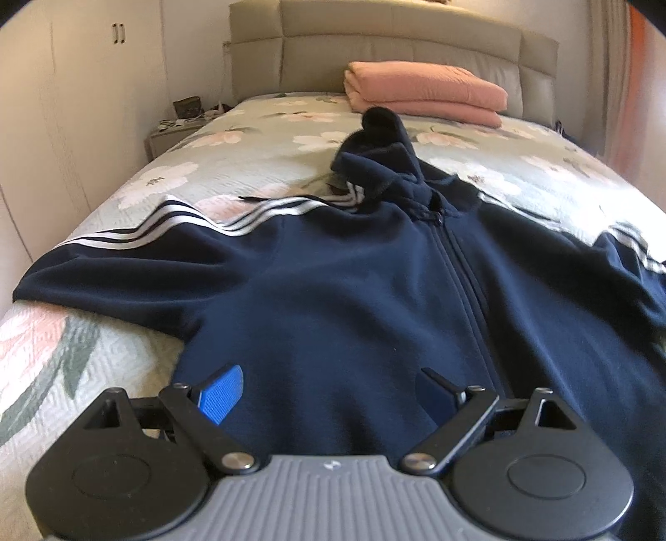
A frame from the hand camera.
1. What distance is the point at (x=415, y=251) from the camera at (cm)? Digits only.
30.1
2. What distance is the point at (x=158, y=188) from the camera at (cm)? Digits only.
48.2
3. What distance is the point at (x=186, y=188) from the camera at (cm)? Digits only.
46.8
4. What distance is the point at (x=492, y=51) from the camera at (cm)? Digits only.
113.7
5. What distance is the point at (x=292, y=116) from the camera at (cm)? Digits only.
91.8
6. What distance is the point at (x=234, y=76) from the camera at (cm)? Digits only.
129.3
